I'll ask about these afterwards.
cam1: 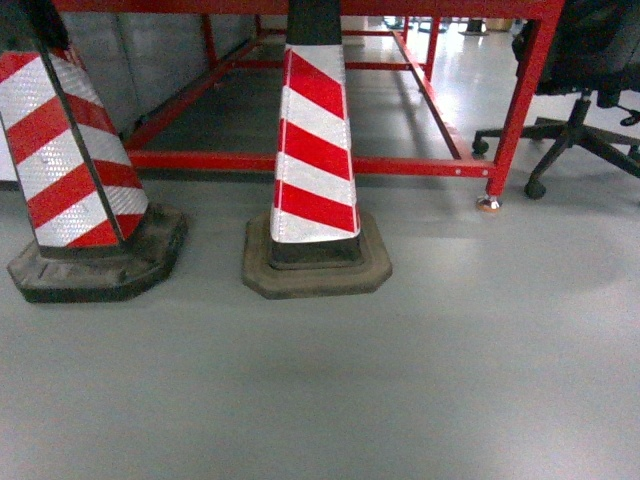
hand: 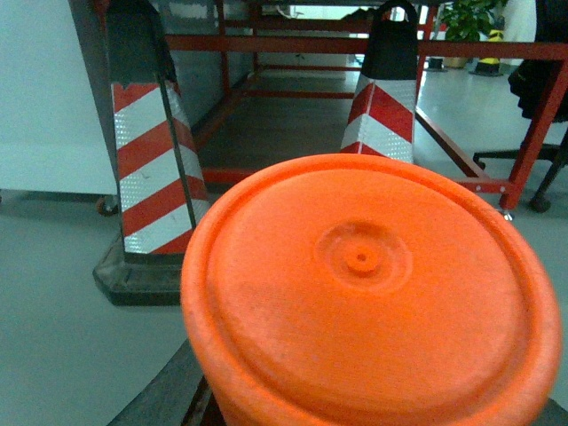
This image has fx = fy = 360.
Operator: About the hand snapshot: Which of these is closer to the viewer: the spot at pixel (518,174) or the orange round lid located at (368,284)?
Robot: orange round lid located at (368,284)
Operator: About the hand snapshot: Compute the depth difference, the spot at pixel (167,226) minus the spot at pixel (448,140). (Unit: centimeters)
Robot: -73.0
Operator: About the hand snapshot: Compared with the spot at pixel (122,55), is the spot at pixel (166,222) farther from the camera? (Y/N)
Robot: Y
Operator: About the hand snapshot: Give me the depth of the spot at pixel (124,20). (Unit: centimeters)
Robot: 69.6
